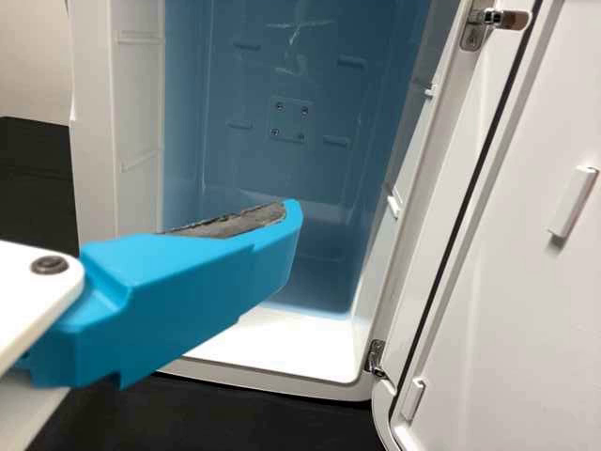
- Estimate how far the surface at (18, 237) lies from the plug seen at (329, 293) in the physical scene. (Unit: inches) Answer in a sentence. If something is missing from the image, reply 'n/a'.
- n/a
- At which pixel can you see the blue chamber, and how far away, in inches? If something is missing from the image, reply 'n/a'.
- (292, 141), 16.5in
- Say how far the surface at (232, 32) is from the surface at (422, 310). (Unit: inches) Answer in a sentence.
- The Euclidean distance from the surface at (232, 32) to the surface at (422, 310) measures 11.3in.
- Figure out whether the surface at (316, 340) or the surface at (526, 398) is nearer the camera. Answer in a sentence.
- In the comparison between the surface at (526, 398) and the surface at (316, 340), the closer to the camera is the surface at (526, 398).
